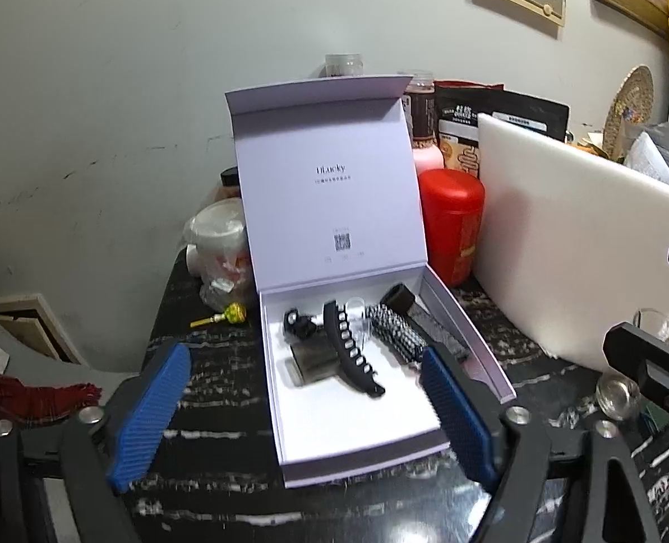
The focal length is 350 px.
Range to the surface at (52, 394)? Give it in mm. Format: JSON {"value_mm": 579}
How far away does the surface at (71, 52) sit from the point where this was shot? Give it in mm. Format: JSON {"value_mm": 371}
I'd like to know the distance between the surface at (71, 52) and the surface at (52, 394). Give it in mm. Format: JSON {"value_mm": 750}
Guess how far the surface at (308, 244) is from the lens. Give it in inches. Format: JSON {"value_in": 16.4}
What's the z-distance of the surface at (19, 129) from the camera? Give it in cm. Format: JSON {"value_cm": 41.4}
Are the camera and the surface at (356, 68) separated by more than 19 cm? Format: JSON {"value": true}
